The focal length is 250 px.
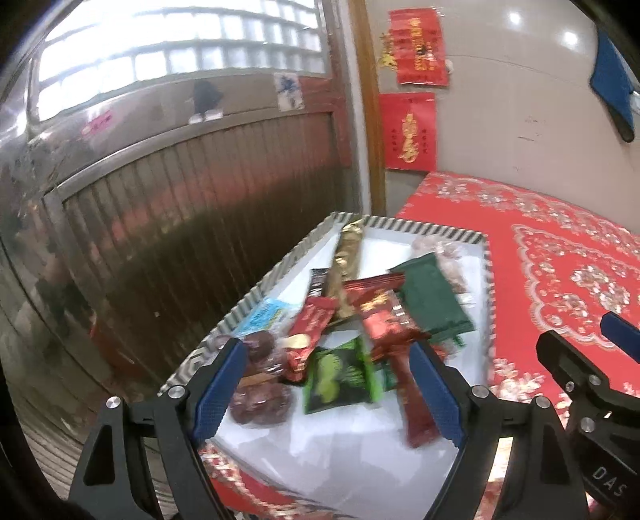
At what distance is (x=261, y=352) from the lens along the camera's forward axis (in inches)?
6.61

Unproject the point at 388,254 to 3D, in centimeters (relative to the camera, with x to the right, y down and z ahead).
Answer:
(8.2, -2.7, 31.4)

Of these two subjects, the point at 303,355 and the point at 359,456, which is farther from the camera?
the point at 303,355

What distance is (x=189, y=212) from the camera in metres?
0.310

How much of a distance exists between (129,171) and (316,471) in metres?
0.361

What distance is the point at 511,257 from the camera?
0.286m

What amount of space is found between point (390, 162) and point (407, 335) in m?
0.707

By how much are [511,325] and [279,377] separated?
23.1 centimetres

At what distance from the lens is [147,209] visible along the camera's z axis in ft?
0.819

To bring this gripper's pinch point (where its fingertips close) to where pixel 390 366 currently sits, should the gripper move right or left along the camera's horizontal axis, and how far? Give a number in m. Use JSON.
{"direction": "right", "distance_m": 0.047}

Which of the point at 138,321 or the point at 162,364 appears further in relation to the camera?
the point at 162,364

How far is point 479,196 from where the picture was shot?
0.474 metres

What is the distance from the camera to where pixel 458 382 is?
0.074m

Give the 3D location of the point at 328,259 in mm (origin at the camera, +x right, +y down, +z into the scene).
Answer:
(4, -21, 321)

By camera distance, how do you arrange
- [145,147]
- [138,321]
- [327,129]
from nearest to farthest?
[145,147] → [138,321] → [327,129]

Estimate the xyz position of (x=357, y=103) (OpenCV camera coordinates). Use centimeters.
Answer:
(9.0, -49.2, 57.5)

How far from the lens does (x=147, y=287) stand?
0.892 feet

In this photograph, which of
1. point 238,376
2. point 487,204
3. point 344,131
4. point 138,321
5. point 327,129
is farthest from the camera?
point 344,131

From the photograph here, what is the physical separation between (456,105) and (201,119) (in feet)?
2.184

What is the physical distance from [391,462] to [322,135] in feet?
2.009

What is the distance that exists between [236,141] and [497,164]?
69.4 cm

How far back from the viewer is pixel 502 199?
0.458m

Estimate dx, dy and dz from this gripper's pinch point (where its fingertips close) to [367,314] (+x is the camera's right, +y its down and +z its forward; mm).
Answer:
(31, -5, 52)

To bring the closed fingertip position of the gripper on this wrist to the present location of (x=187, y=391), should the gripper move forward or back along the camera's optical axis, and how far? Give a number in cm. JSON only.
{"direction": "back", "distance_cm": 6.3}

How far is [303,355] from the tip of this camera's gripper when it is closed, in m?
0.069

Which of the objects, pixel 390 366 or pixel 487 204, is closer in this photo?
pixel 390 366

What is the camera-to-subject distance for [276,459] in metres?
0.138
